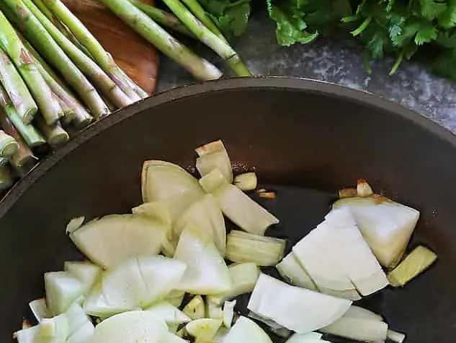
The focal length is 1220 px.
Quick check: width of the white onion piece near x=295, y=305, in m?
0.020 metres

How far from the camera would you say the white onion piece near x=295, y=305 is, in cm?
Close to 57.5 centimetres.

